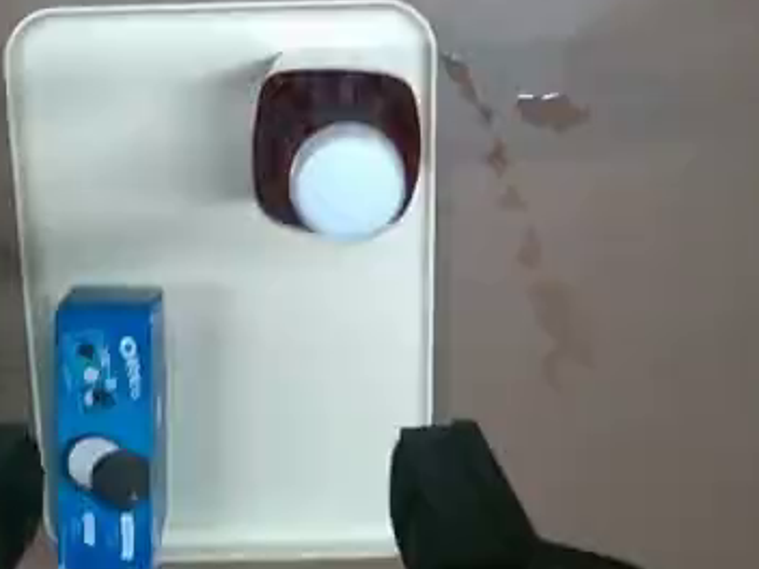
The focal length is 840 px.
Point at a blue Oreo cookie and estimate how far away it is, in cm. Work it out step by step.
Location: (104, 425)
Edges: (54, 429), (160, 429)
Size in the image = 160 - 54 = 106 px
Actual size ≈ 6.5 cm
Depth = focal length * actual size / size in the image = 840 * 6.5 / 106 = 51.5 cm
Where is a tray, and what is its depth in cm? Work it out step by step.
Location: (223, 128)
Edges: (218, 6), (231, 557)
Size in the image = sqrt((231 - 218)^2 + (557 - 6)^2) = 551 px
Actual size ≈ 38.6 cm
Depth = focal length * actual size / size in the image = 840 * 38.6 / 551 = 58.8 cm
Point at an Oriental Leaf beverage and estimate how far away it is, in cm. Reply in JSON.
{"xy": [333, 151], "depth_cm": 28.7}
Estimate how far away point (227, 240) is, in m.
0.55
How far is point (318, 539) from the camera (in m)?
0.59
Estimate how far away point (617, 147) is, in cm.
53.9
